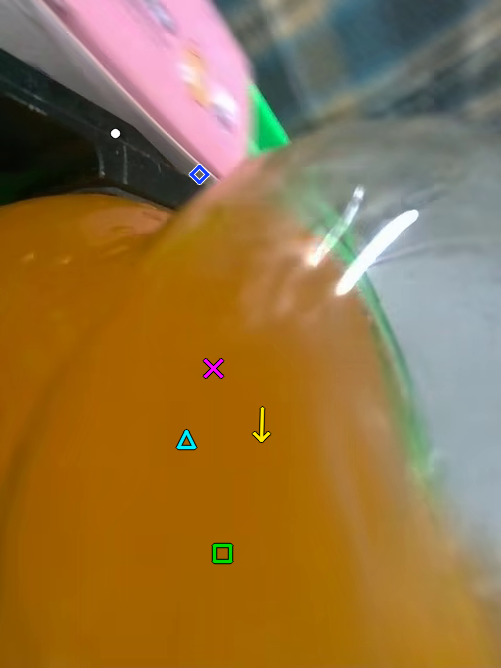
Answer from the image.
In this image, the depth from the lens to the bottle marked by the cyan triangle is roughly 8 centimetres.
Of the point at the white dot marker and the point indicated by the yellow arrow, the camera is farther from the point indicated by the yellow arrow.
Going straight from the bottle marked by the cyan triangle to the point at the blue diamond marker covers 5 centimetres.
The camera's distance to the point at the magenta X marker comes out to 8 centimetres.
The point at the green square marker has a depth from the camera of 8 centimetres.
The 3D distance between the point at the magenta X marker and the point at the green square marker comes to 4 centimetres.
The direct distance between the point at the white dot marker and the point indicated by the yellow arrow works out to 7 centimetres.
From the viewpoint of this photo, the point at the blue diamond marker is 7 centimetres away.
